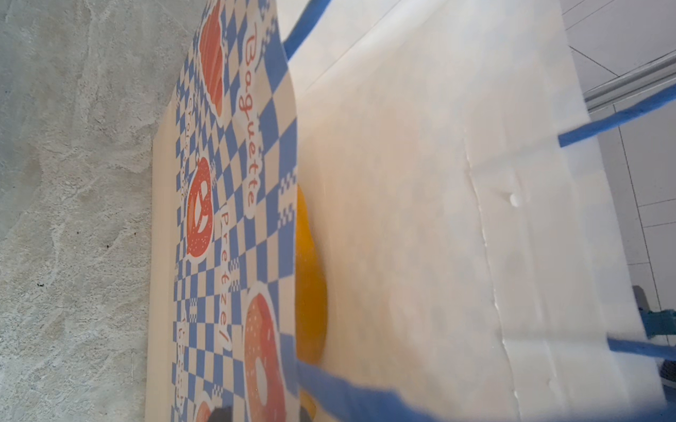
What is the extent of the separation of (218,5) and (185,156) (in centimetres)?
8.1

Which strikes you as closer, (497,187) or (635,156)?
(497,187)

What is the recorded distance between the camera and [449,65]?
20.2 centimetres

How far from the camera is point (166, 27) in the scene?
1.170 ft

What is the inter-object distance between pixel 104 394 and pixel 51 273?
102 mm

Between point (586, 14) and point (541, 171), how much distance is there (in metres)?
0.632

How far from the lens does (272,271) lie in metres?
0.087

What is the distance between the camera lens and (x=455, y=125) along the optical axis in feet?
0.699

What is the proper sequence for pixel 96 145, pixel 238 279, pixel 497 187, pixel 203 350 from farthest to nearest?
pixel 96 145 > pixel 497 187 > pixel 203 350 > pixel 238 279

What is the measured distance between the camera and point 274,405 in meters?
0.080

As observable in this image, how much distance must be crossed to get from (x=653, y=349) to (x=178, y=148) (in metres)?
0.248

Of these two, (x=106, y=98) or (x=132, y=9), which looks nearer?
(x=106, y=98)

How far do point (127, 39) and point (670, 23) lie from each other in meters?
0.824

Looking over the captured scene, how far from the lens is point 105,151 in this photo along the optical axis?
0.292 m

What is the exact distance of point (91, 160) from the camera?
0.930 feet

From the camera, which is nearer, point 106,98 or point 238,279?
point 238,279

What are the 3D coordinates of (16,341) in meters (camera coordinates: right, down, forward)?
(-0.244, 0.093, 0.225)

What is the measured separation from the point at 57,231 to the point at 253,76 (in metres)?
0.263

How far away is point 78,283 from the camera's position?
0.847 ft

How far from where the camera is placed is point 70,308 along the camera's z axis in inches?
9.88

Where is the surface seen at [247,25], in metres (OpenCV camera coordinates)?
(-0.029, -0.054, 0.109)

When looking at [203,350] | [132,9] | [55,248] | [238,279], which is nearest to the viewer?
[238,279]

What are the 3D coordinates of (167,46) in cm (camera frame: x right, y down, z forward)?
(-18.2, -16.5, 35.3)
